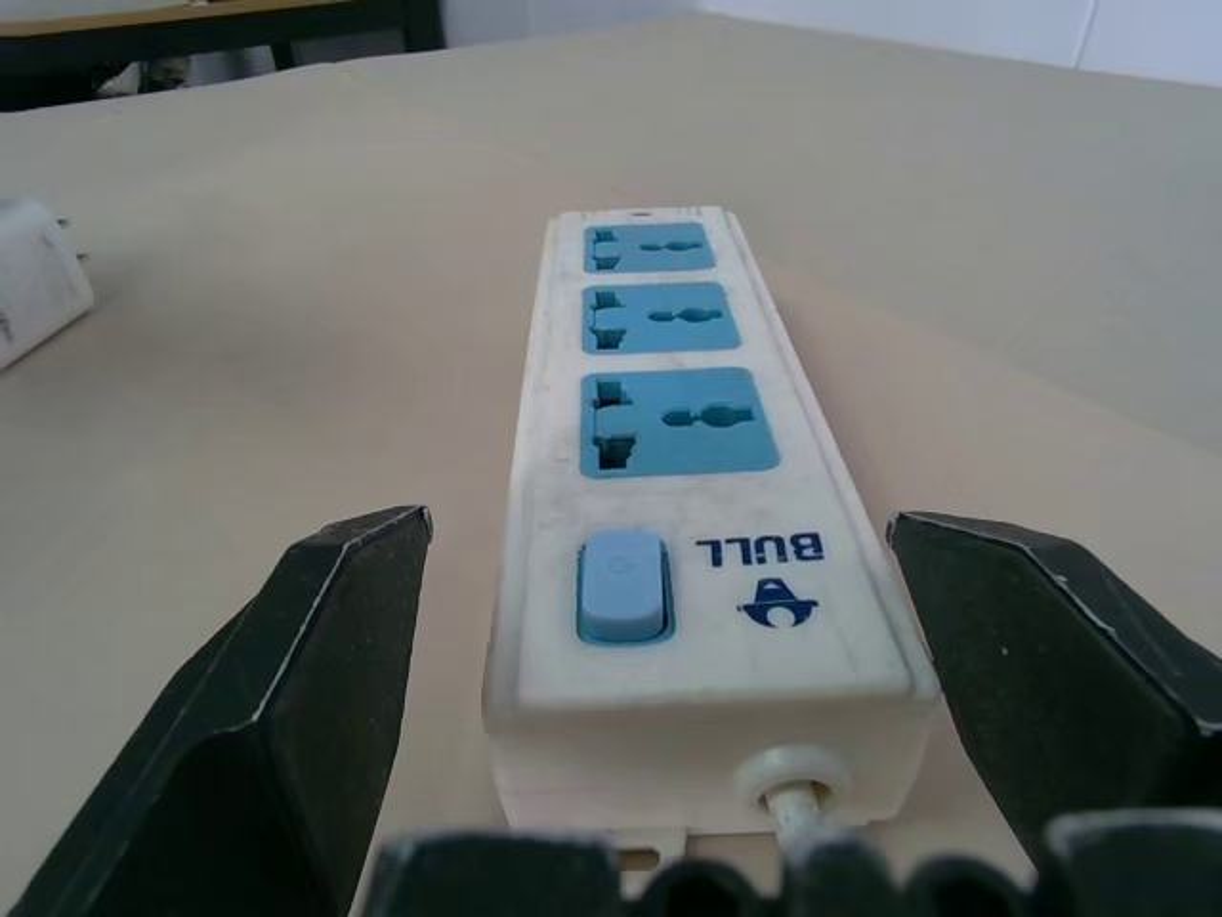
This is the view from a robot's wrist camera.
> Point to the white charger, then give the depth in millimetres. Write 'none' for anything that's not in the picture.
(33, 287), 245 mm
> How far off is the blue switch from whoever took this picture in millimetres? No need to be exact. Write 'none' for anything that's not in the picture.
Approx. 101 mm.
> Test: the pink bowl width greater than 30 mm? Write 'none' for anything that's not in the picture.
none
